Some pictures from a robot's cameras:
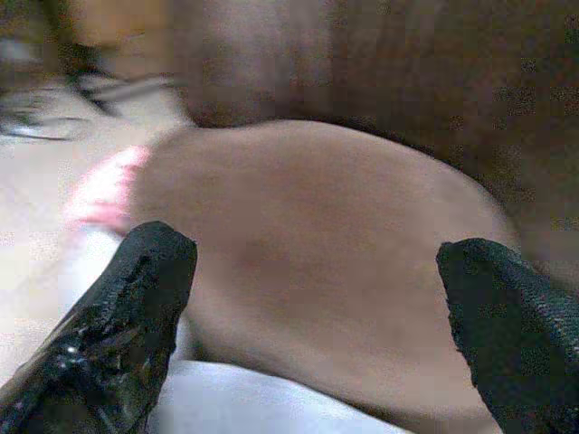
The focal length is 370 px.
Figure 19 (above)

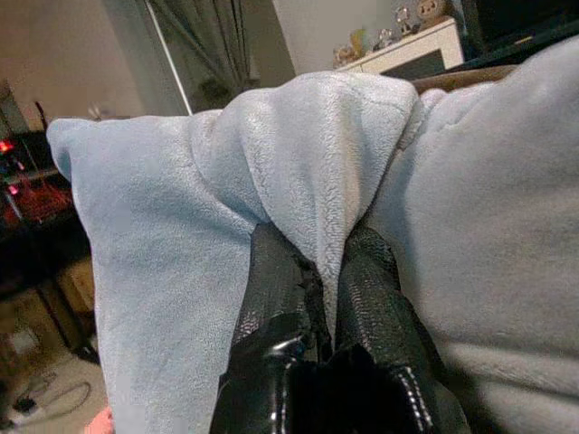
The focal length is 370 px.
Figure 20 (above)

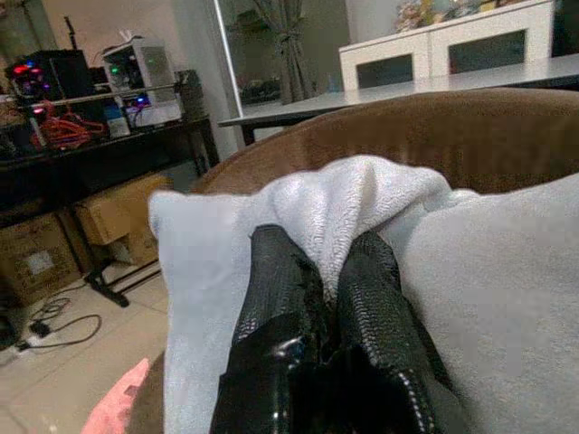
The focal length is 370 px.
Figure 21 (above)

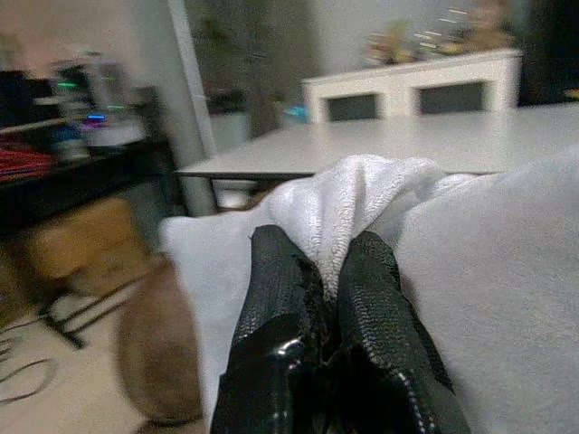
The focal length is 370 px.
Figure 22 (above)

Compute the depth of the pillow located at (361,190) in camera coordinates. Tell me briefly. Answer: About 0.091 m from the camera.
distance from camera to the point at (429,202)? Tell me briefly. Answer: Maybe 0.094 m.
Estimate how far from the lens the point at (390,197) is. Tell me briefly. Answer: Close to 0.091 m.
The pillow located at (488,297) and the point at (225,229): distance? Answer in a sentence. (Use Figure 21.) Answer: That's roughly 0.083 m.
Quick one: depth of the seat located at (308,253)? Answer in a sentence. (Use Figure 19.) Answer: The camera is 0.460 m from the seat located at (308,253).
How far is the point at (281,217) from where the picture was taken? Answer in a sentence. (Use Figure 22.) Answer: Its depth is about 0.092 m.
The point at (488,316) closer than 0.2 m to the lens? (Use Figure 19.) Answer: Yep
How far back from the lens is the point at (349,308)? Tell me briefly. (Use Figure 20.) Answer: About 0.066 m.
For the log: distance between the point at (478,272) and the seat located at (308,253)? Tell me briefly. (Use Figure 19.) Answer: About 0.377 m.
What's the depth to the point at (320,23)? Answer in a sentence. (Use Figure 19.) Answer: I'd say 0.718 m.
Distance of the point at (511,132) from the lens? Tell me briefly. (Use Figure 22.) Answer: 0.870 m.
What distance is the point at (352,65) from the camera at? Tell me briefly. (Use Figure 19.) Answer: 0.723 m, roughly.
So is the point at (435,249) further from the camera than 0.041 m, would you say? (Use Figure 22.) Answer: Yep
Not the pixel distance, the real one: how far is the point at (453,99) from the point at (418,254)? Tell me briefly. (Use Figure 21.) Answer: Straight line: 0.656 m.
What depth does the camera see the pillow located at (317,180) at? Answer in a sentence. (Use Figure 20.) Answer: It's roughly 0.083 m from the lens.
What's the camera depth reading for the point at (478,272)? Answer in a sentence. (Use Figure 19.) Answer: Its depth is about 0.085 m.
